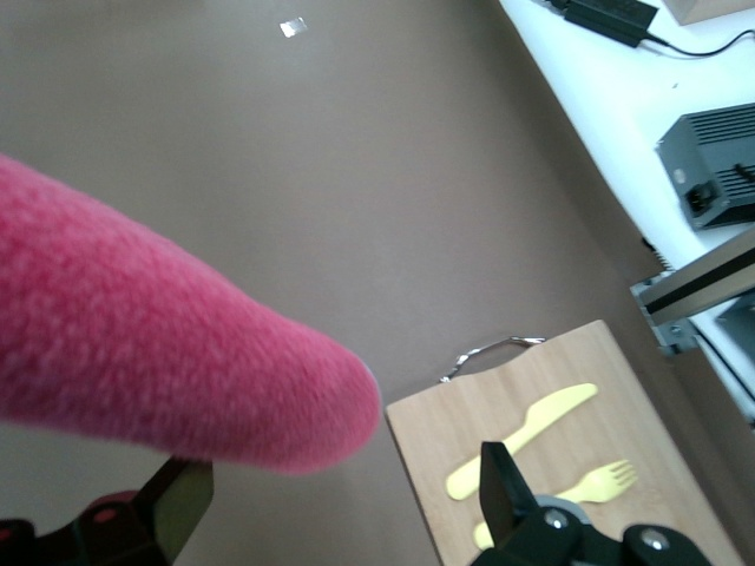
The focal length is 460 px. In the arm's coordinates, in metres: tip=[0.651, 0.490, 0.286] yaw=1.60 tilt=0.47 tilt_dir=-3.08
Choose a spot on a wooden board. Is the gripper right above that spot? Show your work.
Wooden board: pixel (441, 423)
Where the gripper would land: (350, 451)
Offset right in the image ≈ 0.066 m
Offset up in the image ≈ 0.025 m
Image right, in the arm's axes = (cos(yaw), sin(yaw)) = (cos(1.60), sin(1.60)) = (-0.029, 1.000)
Image up, in the arm's axes = (-sin(yaw), cos(yaw)) = (-1.000, -0.029)
Move = offset right × image right + offset up × image up = 0.066 × (-0.029, 1.000) + 0.025 × (-1.000, -0.029) = (-0.027, 0.065) m
New position = tip + move = (0.651, 0.490) + (-0.027, 0.065) = (0.624, 0.555) m
Distance to move = √((-0.027)² + 0.065²) = 0.070 m
Lined up (within 0.02 m)? 0.070 ≥ 0.02, so no
